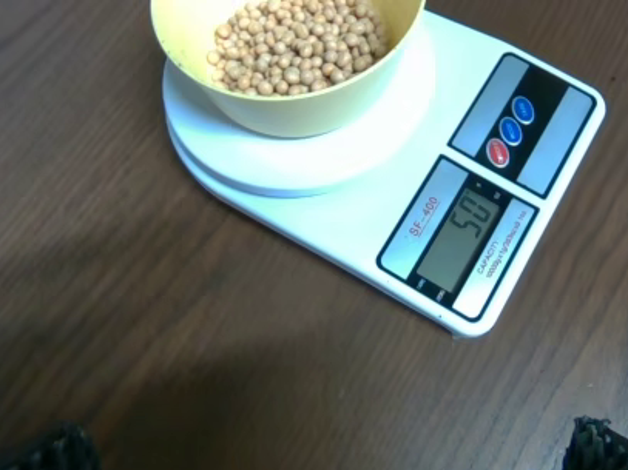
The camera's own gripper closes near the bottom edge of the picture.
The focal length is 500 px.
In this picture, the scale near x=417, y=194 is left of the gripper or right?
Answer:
I'd say right.
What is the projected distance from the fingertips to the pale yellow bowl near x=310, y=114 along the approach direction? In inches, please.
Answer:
6.0 in along the approach axis.
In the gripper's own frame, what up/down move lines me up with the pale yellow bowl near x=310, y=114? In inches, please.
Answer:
Move 1.6 in up.
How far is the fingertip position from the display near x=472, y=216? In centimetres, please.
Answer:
roughly 17.5 cm
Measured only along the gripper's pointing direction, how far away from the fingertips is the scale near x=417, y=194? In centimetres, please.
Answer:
The scale near x=417, y=194: 16.9 cm.
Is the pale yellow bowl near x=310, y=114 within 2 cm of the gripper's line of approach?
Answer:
no
